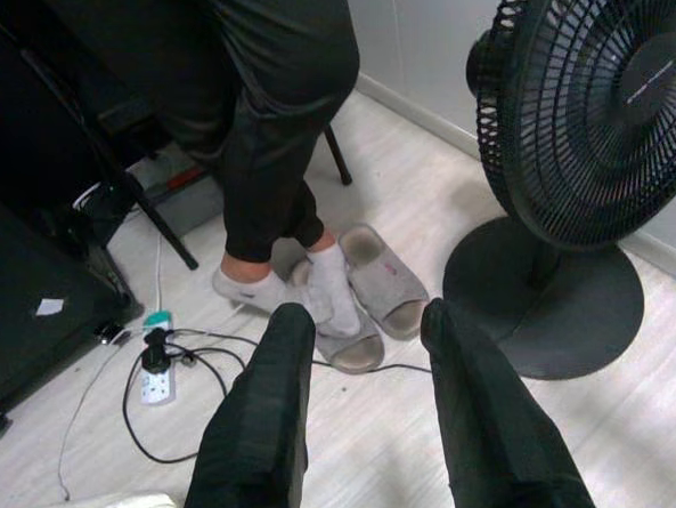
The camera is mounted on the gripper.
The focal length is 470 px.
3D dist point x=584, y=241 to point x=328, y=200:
24.5 in
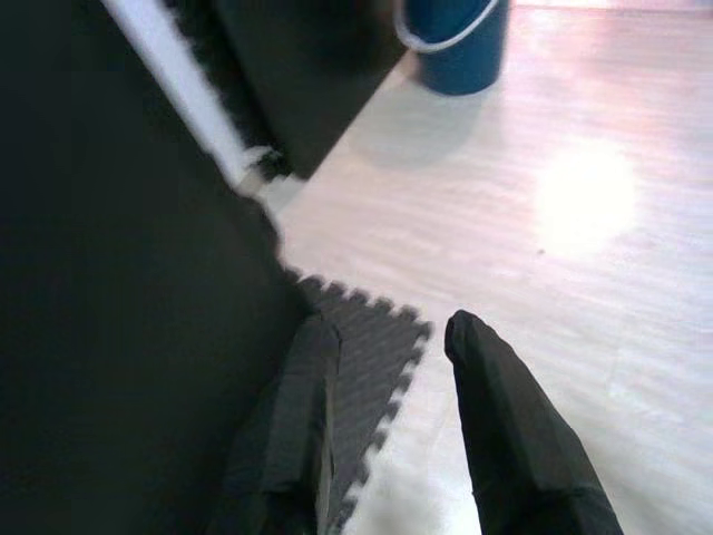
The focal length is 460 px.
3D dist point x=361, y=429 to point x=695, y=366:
21.5 in
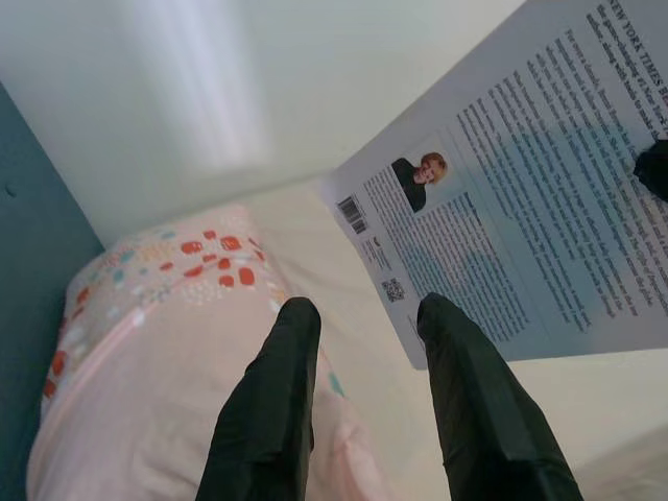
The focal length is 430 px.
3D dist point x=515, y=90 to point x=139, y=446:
17.0 in
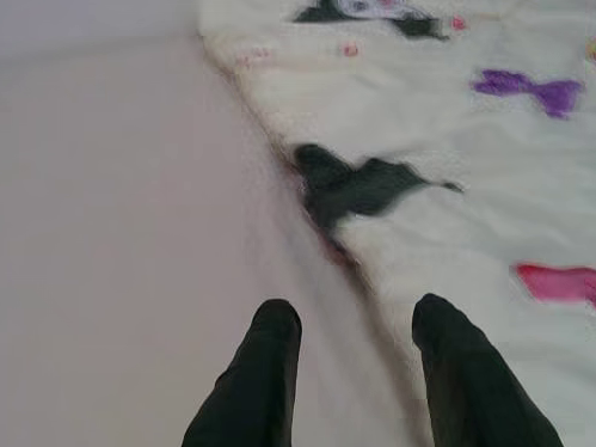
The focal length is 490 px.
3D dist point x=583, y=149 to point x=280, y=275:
10.8 in
